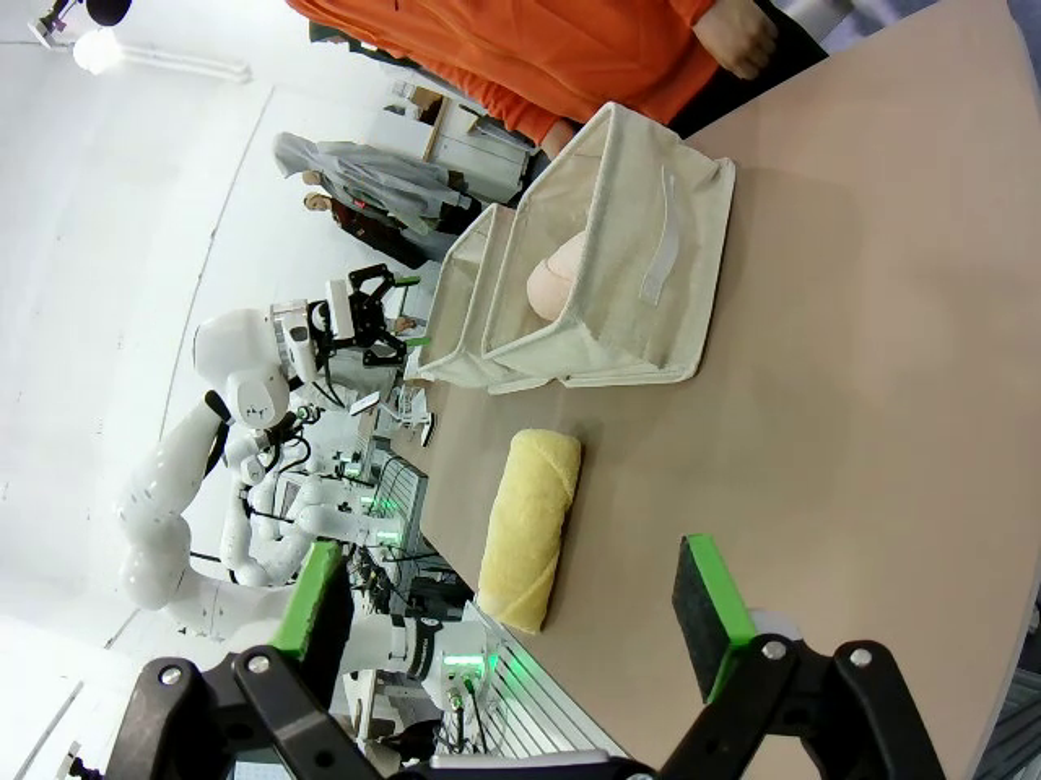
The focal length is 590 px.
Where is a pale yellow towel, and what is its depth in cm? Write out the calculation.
Pixel: (529, 527)
Edge pixels: (504, 625), (551, 430)
Size in the image = √((551 - 504)² + (625 - 430)²) = 201 px
Physical size ≈ 21.5 cm
Depth = focal length · physical size / size in the image = 590 · 21.5 / 201 = 63.1 cm
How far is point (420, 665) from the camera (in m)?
1.058
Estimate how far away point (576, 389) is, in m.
0.705
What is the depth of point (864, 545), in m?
0.291
